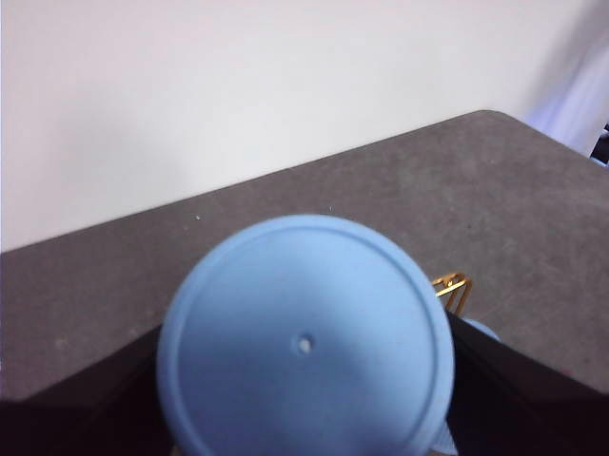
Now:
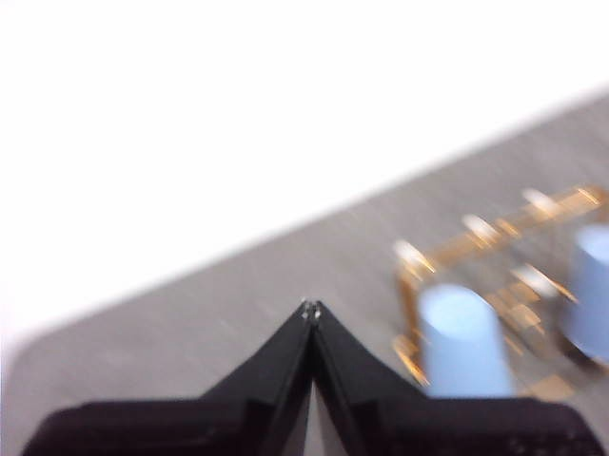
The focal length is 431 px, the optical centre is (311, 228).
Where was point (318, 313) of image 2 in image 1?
on the gripper
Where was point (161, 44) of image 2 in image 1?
out of view
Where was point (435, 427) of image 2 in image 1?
on the gripper
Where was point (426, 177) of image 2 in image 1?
[290, 178]
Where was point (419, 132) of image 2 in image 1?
[288, 126]
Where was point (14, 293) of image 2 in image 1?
out of view
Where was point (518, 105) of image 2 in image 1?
[391, 112]
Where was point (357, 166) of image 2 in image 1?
[212, 156]
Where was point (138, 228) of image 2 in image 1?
out of view
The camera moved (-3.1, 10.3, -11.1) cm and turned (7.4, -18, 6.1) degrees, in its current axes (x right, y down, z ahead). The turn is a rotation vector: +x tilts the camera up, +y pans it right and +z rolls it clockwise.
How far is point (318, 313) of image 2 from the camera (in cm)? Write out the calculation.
Match in image 1: it moves with the camera, so can't triangulate
Depth by eye ≈ 11.8 cm
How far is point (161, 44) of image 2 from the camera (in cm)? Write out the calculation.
Match in image 1: out of view, so can't triangulate
Depth by eye ≈ 63.4 cm
